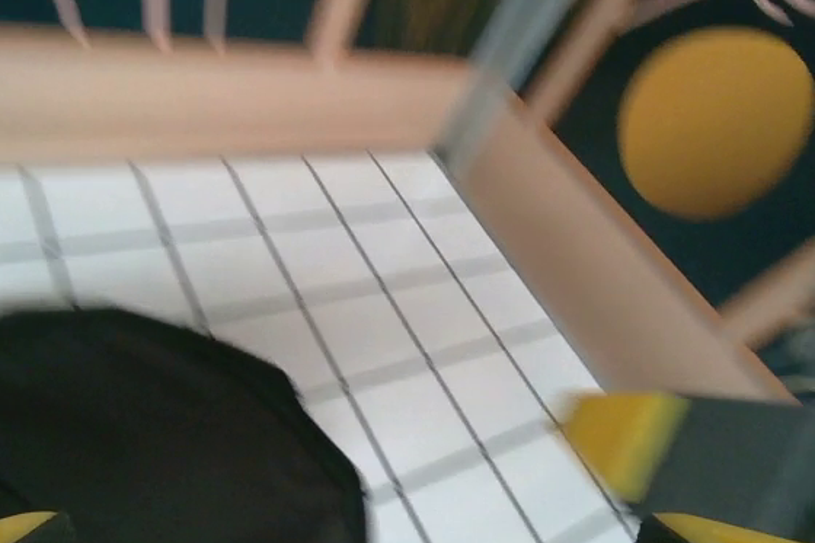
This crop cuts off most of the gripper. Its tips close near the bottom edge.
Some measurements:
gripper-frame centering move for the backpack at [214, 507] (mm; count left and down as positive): +82, +175
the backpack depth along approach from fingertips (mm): 193
